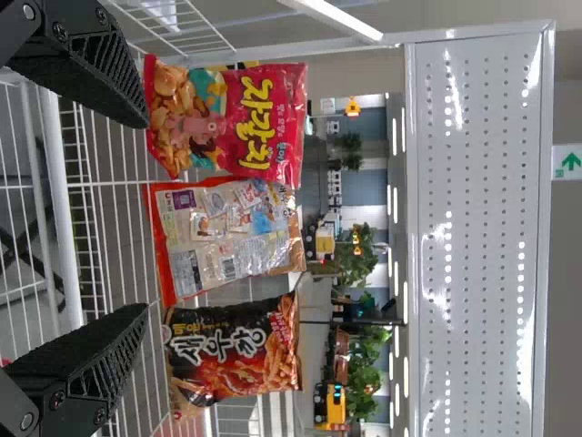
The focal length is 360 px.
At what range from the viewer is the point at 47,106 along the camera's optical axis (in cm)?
31.8

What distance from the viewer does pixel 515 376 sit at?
0.525m

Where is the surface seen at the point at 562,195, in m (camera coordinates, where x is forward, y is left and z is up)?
(2.208, -1.699, 0.123)

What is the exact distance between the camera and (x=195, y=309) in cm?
51.9

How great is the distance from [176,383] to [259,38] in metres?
1.428

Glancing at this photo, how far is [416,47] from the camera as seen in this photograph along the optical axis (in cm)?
49.1

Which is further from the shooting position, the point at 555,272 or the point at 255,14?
the point at 555,272

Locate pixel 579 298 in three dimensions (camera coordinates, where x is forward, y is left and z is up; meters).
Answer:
(2.210, -1.809, -0.520)

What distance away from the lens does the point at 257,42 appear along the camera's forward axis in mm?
1526

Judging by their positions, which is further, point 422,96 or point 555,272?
point 555,272

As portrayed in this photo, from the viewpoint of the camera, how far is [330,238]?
7924 mm

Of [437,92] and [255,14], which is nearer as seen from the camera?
[437,92]

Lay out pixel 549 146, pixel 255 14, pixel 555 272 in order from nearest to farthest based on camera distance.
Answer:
pixel 549 146 < pixel 255 14 < pixel 555 272

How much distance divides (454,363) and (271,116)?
17.81 inches

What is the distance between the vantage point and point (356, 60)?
4.901ft

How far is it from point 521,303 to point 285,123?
42.6 cm

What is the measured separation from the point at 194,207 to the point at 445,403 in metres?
0.479

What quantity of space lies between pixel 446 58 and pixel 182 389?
0.584 meters

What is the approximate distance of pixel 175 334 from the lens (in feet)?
1.628

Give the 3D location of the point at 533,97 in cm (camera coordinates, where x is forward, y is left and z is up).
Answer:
(47.8, -32.8, 15.8)

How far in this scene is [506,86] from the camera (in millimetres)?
480

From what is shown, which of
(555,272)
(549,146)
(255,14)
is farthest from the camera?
(555,272)

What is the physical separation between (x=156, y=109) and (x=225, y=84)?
9.5cm
